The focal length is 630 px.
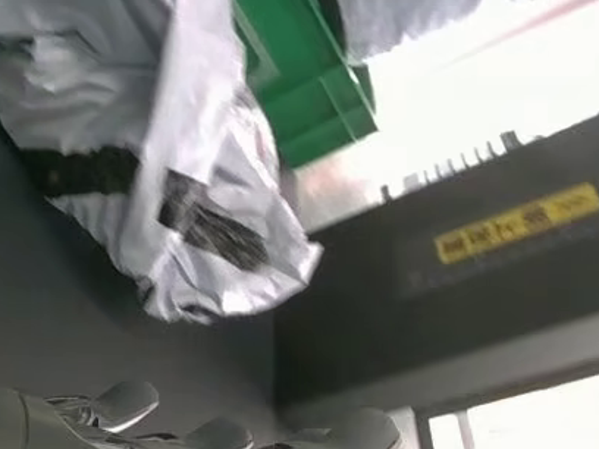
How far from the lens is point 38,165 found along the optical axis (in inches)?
10.42

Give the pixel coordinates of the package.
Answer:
(153, 160)

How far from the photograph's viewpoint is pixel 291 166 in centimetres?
69.4

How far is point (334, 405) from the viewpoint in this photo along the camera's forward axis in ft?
1.27

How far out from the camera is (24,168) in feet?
0.88

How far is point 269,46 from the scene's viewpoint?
2.091ft

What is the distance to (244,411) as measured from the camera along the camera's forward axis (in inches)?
14.11
